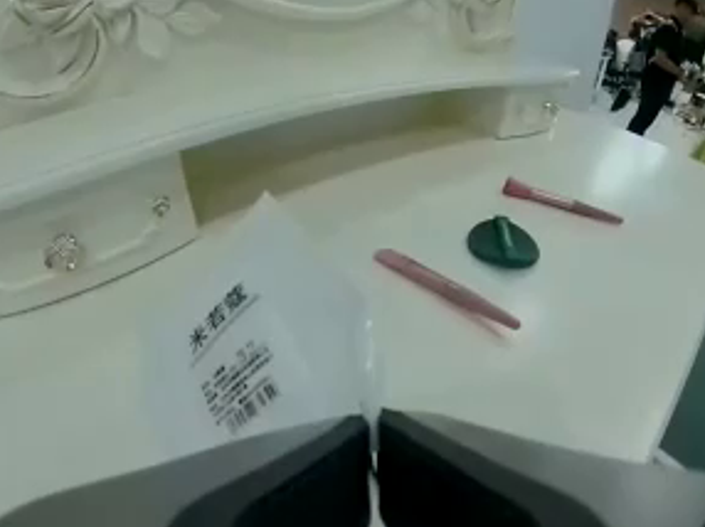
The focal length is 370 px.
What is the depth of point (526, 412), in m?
0.168
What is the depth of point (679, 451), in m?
0.143
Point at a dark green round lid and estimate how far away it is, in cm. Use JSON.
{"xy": [501, 247], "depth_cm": 26.0}
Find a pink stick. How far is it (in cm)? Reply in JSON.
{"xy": [444, 291], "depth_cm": 23.5}
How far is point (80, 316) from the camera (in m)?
0.202
